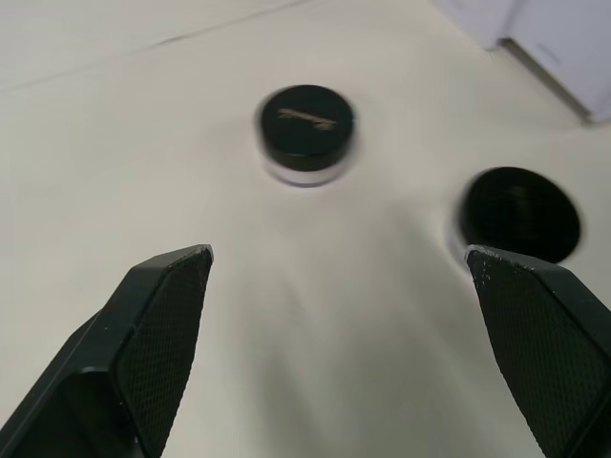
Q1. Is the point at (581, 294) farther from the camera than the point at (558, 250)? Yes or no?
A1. No

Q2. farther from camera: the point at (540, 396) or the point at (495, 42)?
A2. The point at (495, 42).

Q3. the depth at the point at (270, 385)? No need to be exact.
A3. I'd estimate 15 cm.

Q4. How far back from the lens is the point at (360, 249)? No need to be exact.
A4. 18 cm, roughly.

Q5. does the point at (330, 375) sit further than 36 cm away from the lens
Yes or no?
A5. No

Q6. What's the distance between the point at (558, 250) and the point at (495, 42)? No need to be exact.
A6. Around 16 cm, point to point.

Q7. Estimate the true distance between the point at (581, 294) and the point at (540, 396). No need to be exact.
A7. Estimated: 2 cm.

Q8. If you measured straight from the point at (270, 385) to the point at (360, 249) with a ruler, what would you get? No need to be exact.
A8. 7 cm or so.

